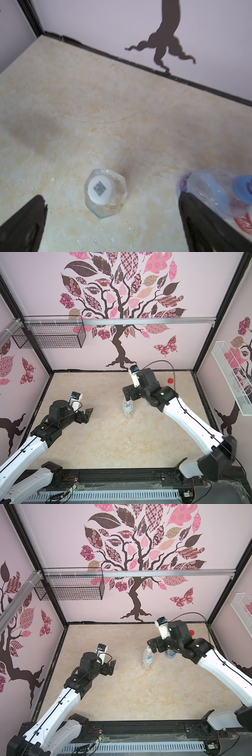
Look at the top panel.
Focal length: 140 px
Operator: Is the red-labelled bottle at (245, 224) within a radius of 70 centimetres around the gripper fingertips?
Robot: yes
